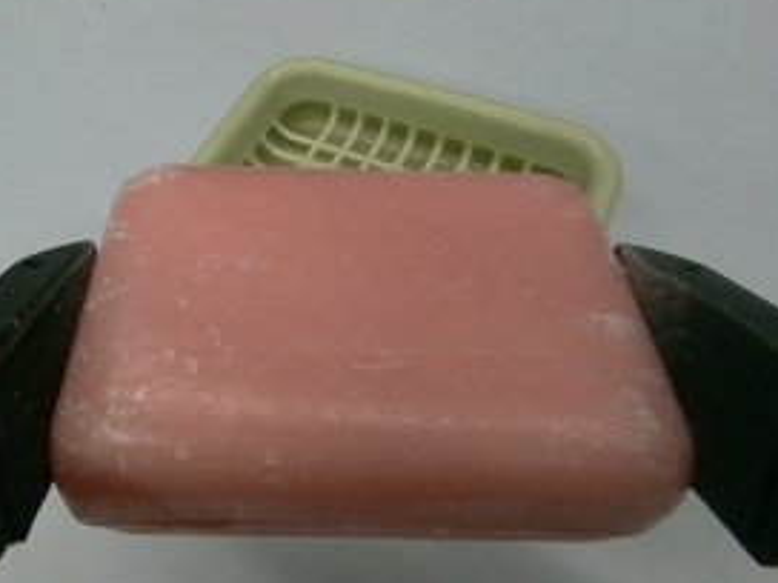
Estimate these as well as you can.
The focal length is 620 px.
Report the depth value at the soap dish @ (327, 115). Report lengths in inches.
approx. 8.9 in

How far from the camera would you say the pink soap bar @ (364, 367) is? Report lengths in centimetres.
approx. 7.4 cm

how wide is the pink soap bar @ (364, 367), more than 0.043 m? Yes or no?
yes

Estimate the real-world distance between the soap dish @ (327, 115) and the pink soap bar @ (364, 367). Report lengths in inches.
approx. 6.5 in

